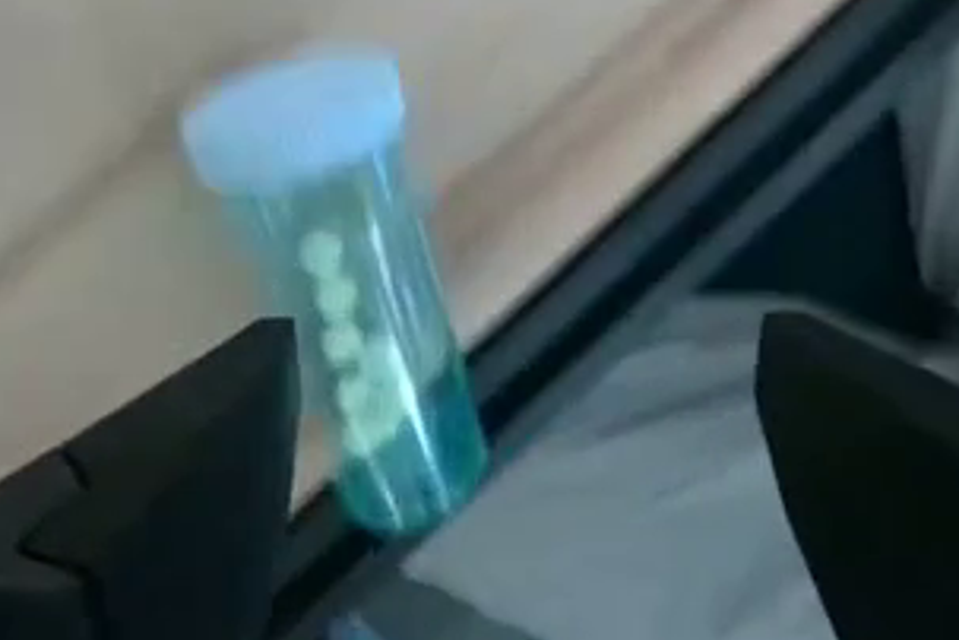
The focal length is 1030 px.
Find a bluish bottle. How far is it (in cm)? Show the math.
Location: (352, 283)
Opposite edges: (278, 60), (407, 534)
Apparent span = sqrt((407 - 278)^2 + (534 - 60)^2) = 491 px
Physical span: about 7.2 cm
Distance from the camera = focal length * physical span / apparent span = 1030 * 7.2 / 491 = 15.1 cm
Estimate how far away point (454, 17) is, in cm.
14.2
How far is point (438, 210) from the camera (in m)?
0.151
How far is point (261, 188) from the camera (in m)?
0.131
